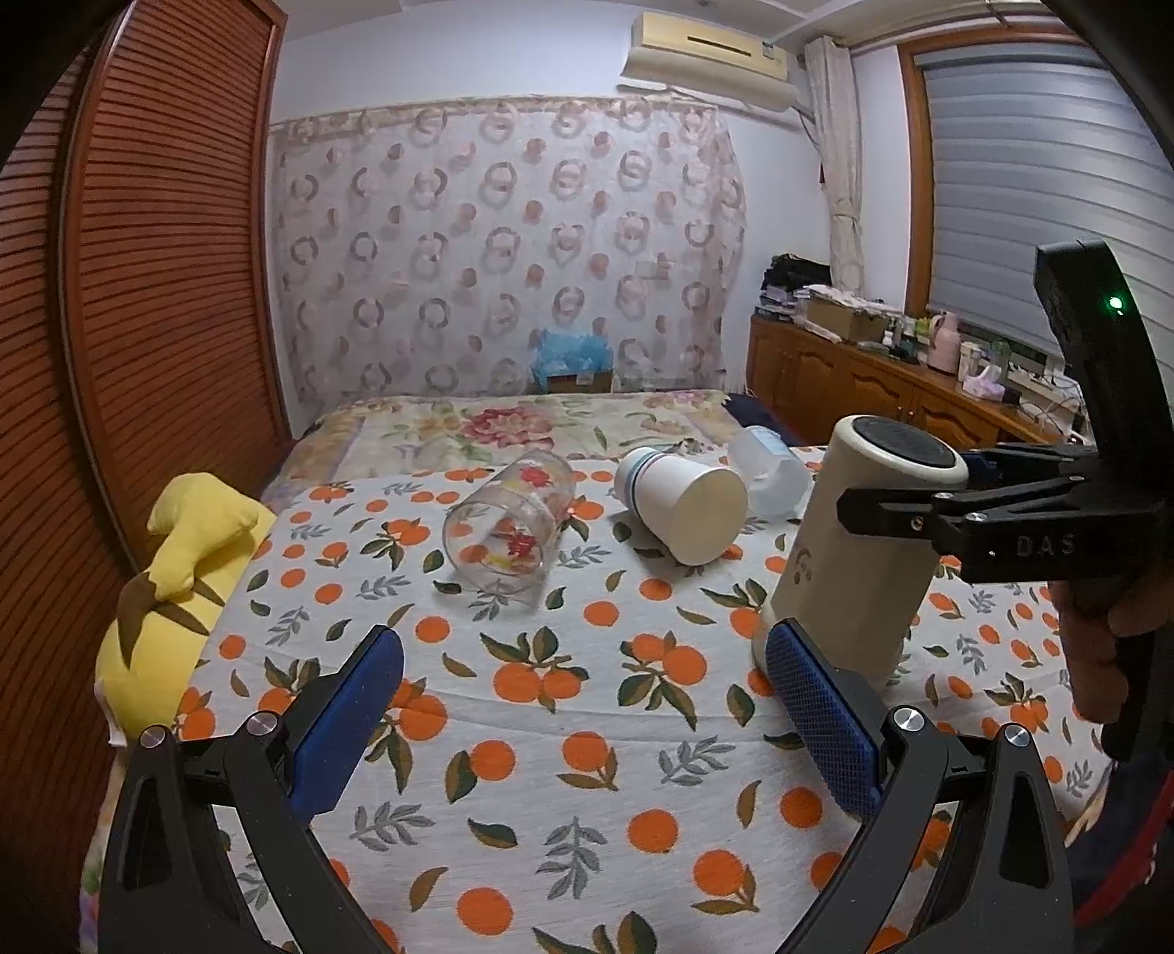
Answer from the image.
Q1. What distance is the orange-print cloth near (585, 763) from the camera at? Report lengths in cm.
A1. 17.8 centimeters

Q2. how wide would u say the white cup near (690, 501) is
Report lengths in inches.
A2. 2.4 inches

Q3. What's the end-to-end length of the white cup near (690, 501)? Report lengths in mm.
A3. 98 millimeters

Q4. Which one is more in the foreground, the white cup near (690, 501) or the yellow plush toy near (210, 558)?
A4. The white cup

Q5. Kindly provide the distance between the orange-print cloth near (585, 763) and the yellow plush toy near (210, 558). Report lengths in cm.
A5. 51.9 centimeters

